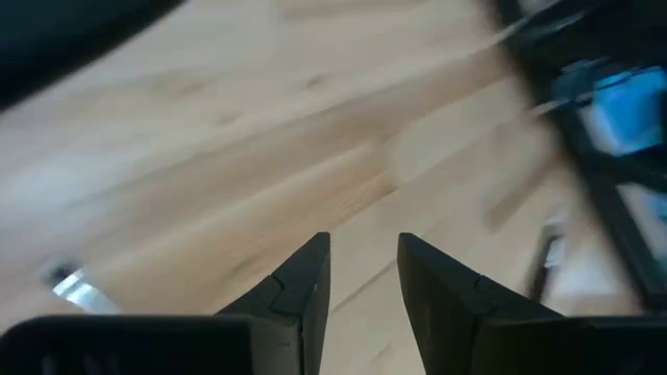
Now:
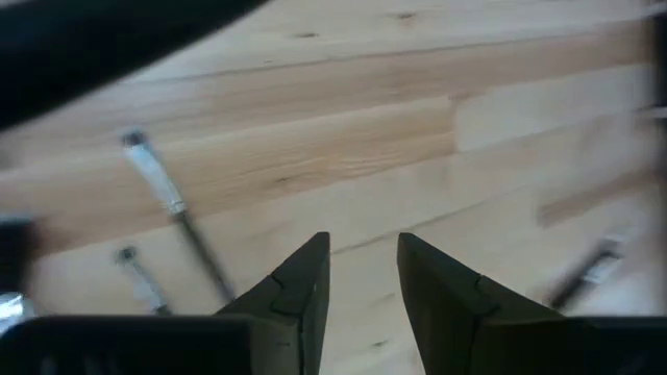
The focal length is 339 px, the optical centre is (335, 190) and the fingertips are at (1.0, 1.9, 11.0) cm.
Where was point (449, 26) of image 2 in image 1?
[354, 81]
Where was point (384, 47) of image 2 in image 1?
[303, 112]
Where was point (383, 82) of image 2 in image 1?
[311, 142]
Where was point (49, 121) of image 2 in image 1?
out of view
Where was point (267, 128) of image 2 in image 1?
[211, 217]
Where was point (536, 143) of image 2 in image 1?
[461, 159]
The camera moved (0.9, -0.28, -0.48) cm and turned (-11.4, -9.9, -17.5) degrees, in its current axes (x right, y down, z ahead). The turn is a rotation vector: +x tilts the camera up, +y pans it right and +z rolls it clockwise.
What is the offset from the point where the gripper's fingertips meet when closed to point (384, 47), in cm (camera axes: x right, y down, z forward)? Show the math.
Match in image 1: (303, 112)
Lens distortion: small
Corrected for the turn = (303, 112) rotated by (11.4, 9.9, 17.5) degrees = (399, 39)
Shift in x = 399 − 384 = 15 px
Pixels from centre = 399 − 335 = 64 px
Depth = (focal length × move right − pixels from centre × move ahead) ÷ shift = (339 × 0.9 − 64 × (-0.48)) ÷ 15 = (305.1 − (-30.72)) ÷ 15 = 335.82 ÷ 15 = 22.4 cm
Right of the camera = (x − centre x) × depth ÷ focal length = (384 − 335) × 22.4 ÷ 339 = 3.2 cm
Down from the camera = (y − centre y) × depth ÷ focal length = (47 − 190) × 22.4 ÷ 339 = -9.4 cm
Offset = (right, down, depth) − fingertips = (3.2, -9.4, 22.4) − (1.0, 1.9, 11.0) = (2.2, -11.3, 11.4) cm
If I closed now, would that point be between the fingertips? no
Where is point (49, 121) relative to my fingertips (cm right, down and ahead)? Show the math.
Match in image 1: out of view, so can't triangulate
Depth by eye ≈ 16.0 cm
Right of the camera ≈ -13.7 cm
Down from the camera ≈ -3.3 cm
Offset = (right, down, depth) − fingertips = (-13.7, -3.3, 16.0) − (1.0, 1.9, 11.0) = (-14.7, -5.2, 5.0) cm
If I closed now, would that point be between the fingertips? no
